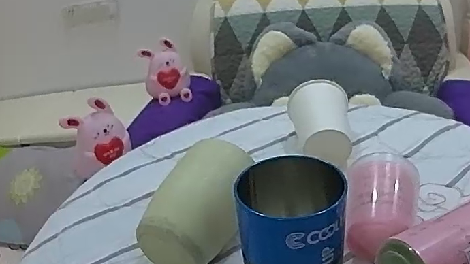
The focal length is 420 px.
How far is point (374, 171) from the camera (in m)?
0.320
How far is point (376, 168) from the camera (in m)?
0.321
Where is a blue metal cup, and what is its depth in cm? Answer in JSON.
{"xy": [291, 199], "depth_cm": 26.7}
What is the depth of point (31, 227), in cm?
98.2
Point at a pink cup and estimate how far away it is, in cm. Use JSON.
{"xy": [381, 205], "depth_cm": 29.6}
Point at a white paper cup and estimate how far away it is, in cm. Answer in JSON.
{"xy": [317, 104], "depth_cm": 43.8}
